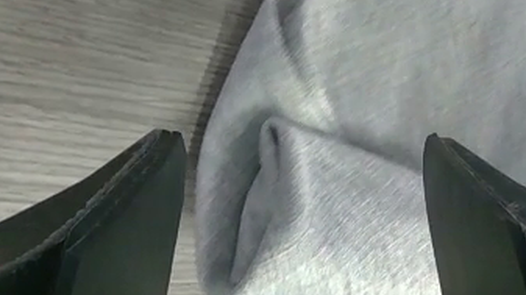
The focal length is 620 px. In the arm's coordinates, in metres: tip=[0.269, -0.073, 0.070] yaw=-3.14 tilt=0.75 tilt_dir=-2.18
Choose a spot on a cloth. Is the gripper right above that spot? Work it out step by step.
Cloth: pixel (465, 14)
Going straight down, the gripper lands at: (219, 86)
Gap right in the picture ≈ 0.102 m
Gap up in the picture ≈ 0.015 m
Picture right, in the arm's axes = (cos(yaw), sin(yaw)) = (cos(-3.14), sin(-3.14)) = (-1.000, -0.002)
Picture up, in the arm's axes = (-sin(yaw), cos(yaw)) = (0.002, -1.000)
Move = gap right * picture right + gap up * picture up = 0.102 * (-1.000, -0.002) + 0.015 * (0.002, -1.000) = (-0.102, -0.015) m
New position = tip + move = (0.269, -0.073) + (-0.102, -0.015) = (0.167, -0.088) m
Distance to move = sqrt((-0.102)^2 + (-0.015)^2) = 0.103 m
Lined up (within 0.02 m)? 0.103 >= 0.02, so no
